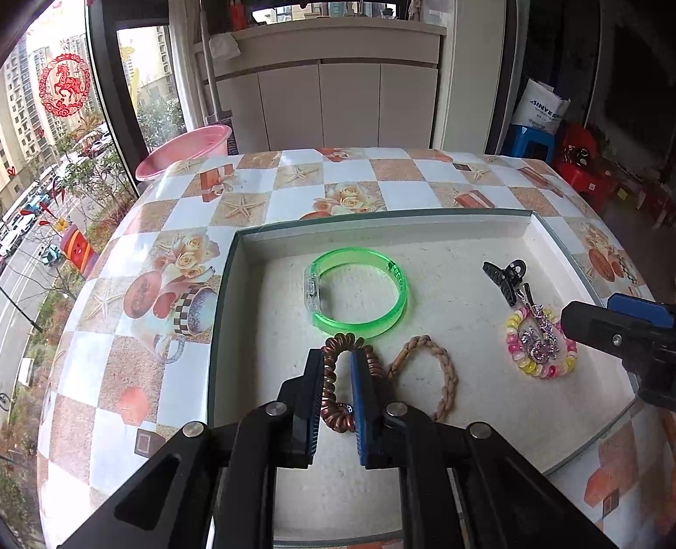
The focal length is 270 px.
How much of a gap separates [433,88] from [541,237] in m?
1.26

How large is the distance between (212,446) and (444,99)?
1.44 meters

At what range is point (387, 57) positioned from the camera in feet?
3.10

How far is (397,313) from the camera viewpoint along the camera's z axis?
17.3 centimetres

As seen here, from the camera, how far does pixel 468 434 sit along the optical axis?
5.9cm

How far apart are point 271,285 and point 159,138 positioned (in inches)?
51.49

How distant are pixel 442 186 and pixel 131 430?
394 mm

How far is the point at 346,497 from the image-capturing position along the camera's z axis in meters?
0.11

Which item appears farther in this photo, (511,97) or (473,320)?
(511,97)

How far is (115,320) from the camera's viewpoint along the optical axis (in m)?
0.18

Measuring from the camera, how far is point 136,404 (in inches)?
5.35

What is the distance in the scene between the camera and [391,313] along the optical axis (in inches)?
6.76

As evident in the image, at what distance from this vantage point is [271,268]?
0.22 meters

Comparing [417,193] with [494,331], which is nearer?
[494,331]

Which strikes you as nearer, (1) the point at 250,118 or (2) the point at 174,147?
(2) the point at 174,147

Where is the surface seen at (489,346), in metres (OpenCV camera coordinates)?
(0.106, 0.050, 0.164)

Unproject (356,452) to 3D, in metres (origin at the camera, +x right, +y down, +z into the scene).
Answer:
(0.010, 0.099, 0.127)
